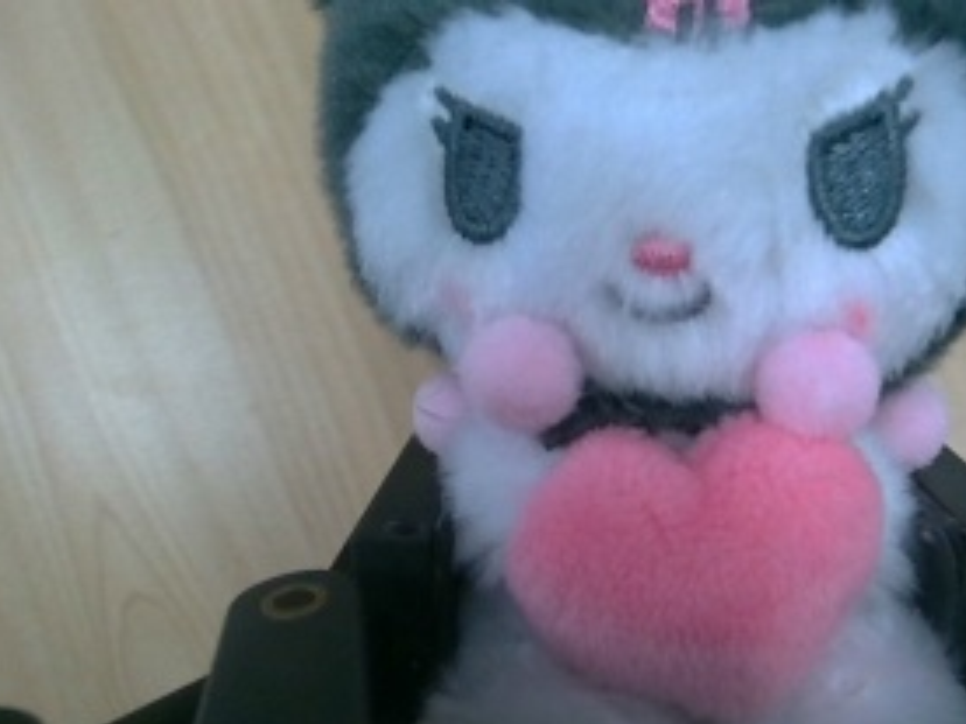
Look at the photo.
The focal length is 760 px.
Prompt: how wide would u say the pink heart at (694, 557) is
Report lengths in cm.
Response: 3.0 cm, roughly.

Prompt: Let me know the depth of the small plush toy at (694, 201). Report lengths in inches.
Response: Maybe 2.5 in.

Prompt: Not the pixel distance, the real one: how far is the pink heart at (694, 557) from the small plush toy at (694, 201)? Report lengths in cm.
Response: Straight line: 3.0 cm.

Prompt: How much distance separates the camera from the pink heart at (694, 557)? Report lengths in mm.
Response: Roughly 65 mm.

